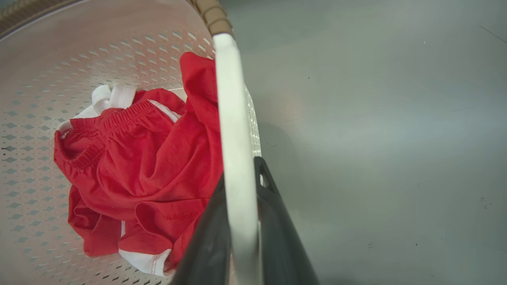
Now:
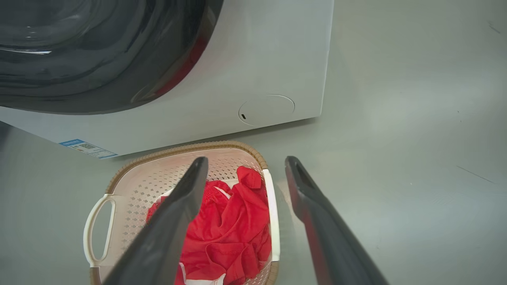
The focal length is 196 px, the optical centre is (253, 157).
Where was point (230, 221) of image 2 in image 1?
[174, 165]
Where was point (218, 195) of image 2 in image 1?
[153, 116]
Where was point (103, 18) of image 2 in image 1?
out of view
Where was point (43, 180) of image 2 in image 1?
out of view
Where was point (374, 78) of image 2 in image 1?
out of view
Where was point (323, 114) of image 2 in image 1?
out of view
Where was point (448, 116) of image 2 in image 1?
out of view
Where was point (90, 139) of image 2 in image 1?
out of view
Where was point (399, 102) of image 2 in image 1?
out of view
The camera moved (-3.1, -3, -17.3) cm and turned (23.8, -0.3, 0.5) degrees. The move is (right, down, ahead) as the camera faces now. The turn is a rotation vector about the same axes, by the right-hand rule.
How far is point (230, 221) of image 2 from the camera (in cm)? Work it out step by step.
Match in image 1: (174, 165)
Lens distortion: small
With the camera's turn undone = (174, 165) rotated by (-23.8, 0.3, -0.5) degrees = (167, 254)
Parallax in x = 167 - 230 = -63 px
Pixels from centre = 167 - 253 = -86 px
Depth = (focal length * move right - pixels from centre * move ahead) / parallax = (196 * (-3.1) - (-86) * (-17.3)) / (-63) = (-607.6 - 1487.8) / (-63) = -2095.4 / (-63) = 33.3 cm
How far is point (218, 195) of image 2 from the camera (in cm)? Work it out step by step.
Match in image 1: (153, 116)
Lens distortion: small
With the camera's turn undone = (153, 116) rotated by (-23.8, 0.3, -0.5) degrees = (154, 199)
Parallax in x = 154 - 218 = -64 px
Pixels from centre = 154 - 253 = -99 px
Depth = (focal length * move right - pixels from centre * move ahead) / parallax = (196 * (-3.1) - (-99) * (-17.3)) / (-64) = (-607.6 - 1712.7) / (-64) = -2320.3 / (-64) = 36.3 cm
